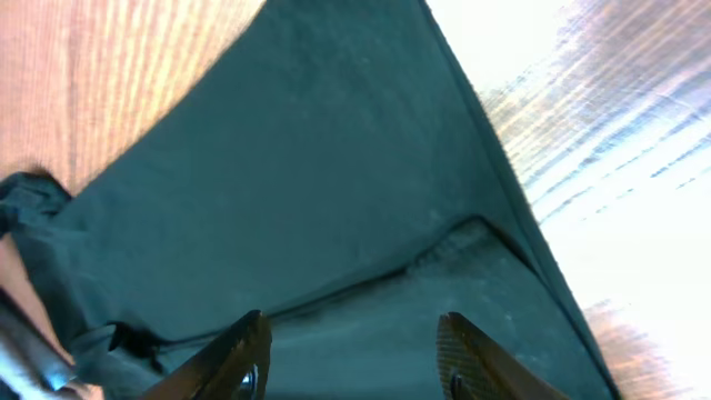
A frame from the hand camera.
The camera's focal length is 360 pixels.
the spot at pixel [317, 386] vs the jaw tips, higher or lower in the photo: Lower
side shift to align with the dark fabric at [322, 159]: Left by 0.7 inches
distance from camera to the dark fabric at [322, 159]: 8.6 inches
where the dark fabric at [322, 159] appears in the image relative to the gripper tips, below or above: Above
